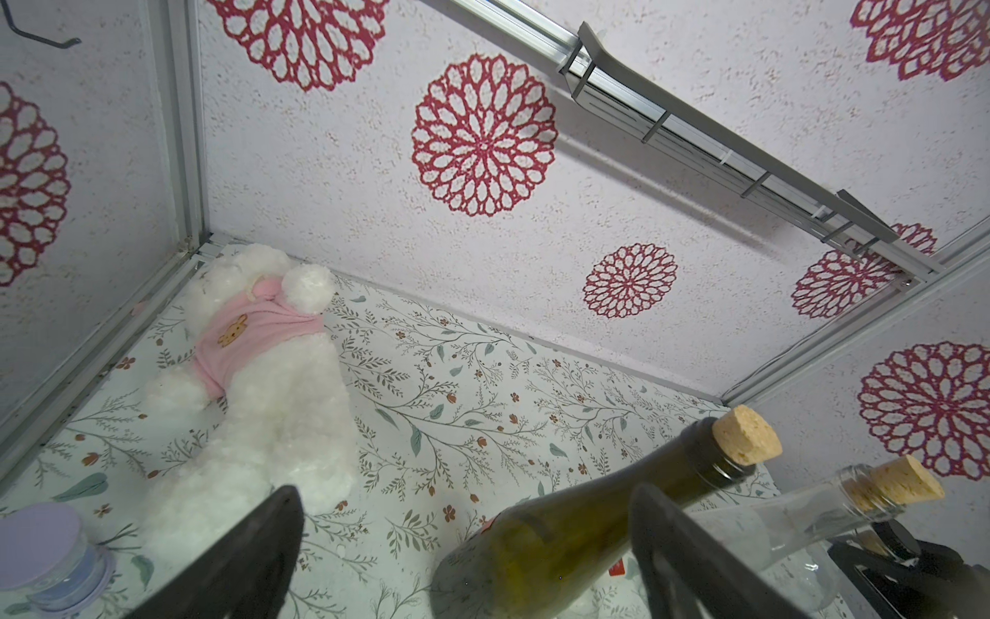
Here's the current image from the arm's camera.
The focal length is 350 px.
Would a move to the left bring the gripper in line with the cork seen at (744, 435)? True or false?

false

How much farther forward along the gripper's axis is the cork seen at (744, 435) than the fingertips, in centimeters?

approximately 4.7 centimeters

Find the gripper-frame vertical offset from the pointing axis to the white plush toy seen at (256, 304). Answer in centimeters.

7.6 centimeters down

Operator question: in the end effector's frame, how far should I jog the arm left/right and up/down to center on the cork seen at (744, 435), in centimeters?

11.8 centimeters to the right / 2.6 centimeters down

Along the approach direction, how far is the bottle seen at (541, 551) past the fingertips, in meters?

approximately 0.074 meters

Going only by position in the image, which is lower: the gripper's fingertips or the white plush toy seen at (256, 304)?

the gripper's fingertips

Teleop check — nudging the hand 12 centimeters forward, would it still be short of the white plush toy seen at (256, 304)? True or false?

true

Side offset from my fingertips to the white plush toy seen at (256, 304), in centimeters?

22.6 centimeters to the left

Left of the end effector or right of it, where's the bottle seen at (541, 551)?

right

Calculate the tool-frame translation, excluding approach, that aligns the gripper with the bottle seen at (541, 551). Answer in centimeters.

4.7 centimeters to the right / 15.2 centimeters down

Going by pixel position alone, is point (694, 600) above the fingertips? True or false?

false

